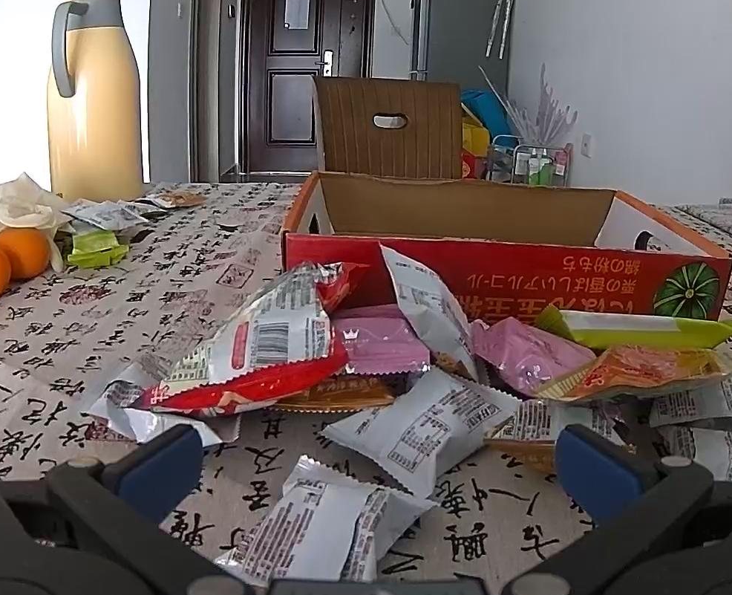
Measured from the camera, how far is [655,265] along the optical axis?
34.0cm

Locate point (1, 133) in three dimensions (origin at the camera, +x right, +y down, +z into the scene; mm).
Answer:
(-2032, -904, 2511)

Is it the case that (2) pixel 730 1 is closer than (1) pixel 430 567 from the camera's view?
No

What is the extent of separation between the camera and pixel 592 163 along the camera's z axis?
1922 millimetres

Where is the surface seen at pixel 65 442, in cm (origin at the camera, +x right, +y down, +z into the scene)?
(-14.9, 7.1, 23.9)

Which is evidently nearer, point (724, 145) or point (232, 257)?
point (232, 257)

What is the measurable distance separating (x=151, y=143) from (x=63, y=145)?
2261mm

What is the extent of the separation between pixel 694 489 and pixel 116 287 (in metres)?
0.434

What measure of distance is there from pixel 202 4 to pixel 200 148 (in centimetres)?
111.2

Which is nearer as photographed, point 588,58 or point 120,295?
point 120,295

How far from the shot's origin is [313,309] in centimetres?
24.9

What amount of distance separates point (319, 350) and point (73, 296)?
279 mm

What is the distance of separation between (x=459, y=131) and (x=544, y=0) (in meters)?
1.542

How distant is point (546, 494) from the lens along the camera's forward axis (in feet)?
0.740

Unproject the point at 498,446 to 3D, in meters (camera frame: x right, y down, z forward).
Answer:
(0.055, 0.063, 0.224)

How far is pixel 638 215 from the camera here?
489 mm

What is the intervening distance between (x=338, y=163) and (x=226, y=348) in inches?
43.62

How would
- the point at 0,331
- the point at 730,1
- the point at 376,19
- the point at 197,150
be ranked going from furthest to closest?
the point at 376,19 > the point at 197,150 > the point at 730,1 > the point at 0,331

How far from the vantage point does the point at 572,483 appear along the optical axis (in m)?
0.122

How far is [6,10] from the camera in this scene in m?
2.253

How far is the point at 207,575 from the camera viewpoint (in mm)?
62

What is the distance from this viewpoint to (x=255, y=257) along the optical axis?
50.2cm

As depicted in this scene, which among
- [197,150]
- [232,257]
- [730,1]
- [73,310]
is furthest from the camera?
[197,150]
